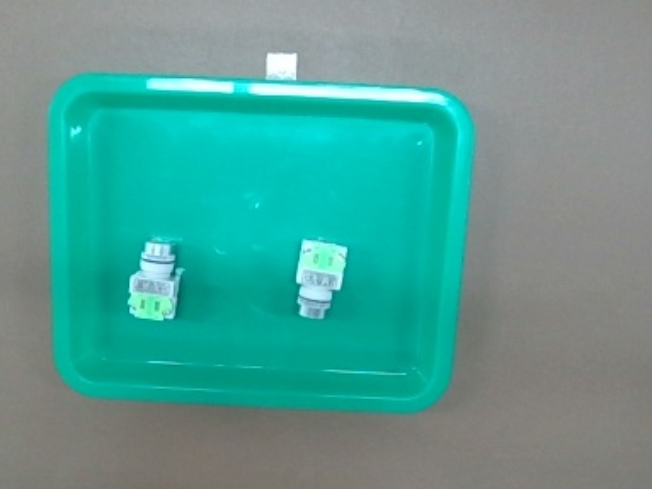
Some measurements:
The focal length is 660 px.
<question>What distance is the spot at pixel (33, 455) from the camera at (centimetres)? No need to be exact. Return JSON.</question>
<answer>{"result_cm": 58}</answer>
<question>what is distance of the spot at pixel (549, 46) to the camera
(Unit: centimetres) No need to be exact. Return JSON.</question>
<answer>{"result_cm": 55}</answer>
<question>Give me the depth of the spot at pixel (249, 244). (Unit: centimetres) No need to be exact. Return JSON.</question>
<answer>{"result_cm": 56}</answer>
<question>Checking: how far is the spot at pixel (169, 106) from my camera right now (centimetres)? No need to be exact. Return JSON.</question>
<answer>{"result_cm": 53}</answer>
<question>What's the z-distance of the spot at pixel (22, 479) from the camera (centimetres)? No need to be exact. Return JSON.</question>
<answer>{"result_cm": 58}</answer>
